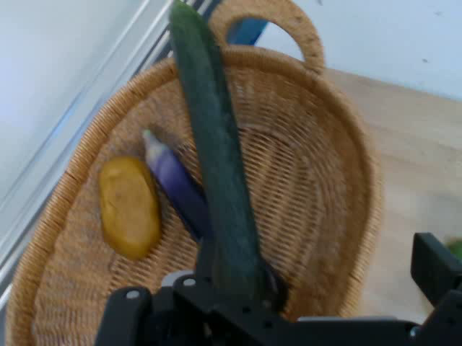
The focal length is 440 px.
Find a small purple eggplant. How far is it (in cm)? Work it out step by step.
Position in the image: (177, 186)
Edge pixels: (164, 192), (191, 175)
Apparent size = sqrt((191 - 164)^2 + (192 - 175)^2) = 32 px
Actual size: about 2.9 cm
Distance from the camera = focal length * actual size / apparent size = 440 * 2.9 / 32 = 39.9 cm
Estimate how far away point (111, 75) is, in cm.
54.4
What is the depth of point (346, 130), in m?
0.36
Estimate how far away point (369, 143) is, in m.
0.34
